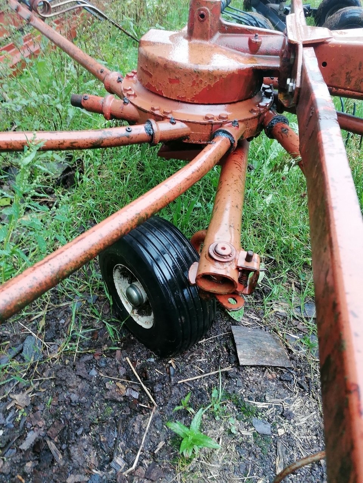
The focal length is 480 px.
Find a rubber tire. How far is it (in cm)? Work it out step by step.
Pixel: (160, 286)
Edges: (137, 227), (186, 349)
Size in pixels = √((186 - 137)² + (349 - 227)²) = 131 px
Actual size ≈ 35.1 cm
Distance = focal length × actual size / size in pixels = 480 × 35.1 / 131 = 128.6 cm
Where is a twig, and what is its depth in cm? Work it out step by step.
Pixel: (141, 444)
Edges: (125, 475), (129, 361)
Size in pixels = √((129 - 125)² + (475 - 361)²) = 114 px
Actual size ≈ 28.8 cm
Distance = focal length × actual size / size in pixels = 480 × 28.8 / 114 = 121.3 cm
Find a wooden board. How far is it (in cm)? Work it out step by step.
Pixel: (259, 348)
Edges: (232, 333), (292, 365)
Size in pixels = √((292 - 232)² + (365 - 333)²) = 68 px
Actual size ≈ 20.9 cm
Distance = focal length × actual size / size in pixels = 480 × 20.9 / 68 = 147.5 cm
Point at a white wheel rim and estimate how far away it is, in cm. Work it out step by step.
Pixel: (121, 289)
Edges: (115, 265), (148, 328)
Size in pixels = √((148 - 115)² + (328 - 265)²) = 71 px
Actual size ≈ 21.4 cm
Distance = focal length × actual size / size in pixels = 480 × 21.4 / 71 = 144.7 cm
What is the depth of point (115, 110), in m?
1.383
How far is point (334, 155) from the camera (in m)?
0.849
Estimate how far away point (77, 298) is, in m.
1.547
